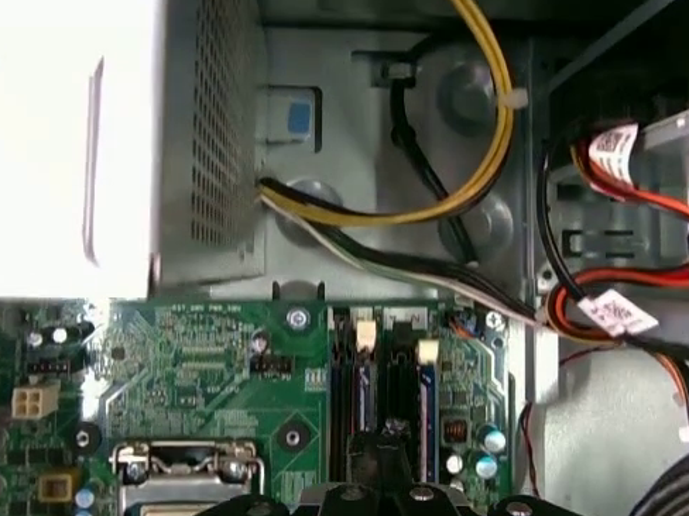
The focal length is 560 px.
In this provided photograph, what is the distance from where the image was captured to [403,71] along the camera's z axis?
0.708 feet

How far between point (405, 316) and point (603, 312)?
0.259 feet

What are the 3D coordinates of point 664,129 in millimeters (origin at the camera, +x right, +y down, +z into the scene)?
(85, -34, 147)

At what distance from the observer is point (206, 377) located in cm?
20.5

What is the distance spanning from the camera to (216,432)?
8.07 inches

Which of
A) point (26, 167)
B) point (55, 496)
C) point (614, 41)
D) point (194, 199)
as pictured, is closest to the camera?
point (26, 167)

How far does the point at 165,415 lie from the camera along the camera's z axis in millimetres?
204

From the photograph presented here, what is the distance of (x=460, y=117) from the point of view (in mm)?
223

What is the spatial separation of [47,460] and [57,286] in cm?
16.9

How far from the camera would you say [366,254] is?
0.657 feet

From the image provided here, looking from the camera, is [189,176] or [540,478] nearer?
[189,176]

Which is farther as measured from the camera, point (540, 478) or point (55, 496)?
point (540, 478)

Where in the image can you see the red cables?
(682, 209)

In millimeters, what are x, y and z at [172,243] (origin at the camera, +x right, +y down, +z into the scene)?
(-22, -2, 73)

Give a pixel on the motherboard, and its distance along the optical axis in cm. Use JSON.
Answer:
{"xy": [195, 358], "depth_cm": 20.5}

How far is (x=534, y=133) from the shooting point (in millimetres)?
219

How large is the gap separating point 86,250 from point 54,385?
15.8 centimetres

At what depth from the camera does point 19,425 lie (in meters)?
0.200

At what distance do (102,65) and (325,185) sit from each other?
0.156 meters
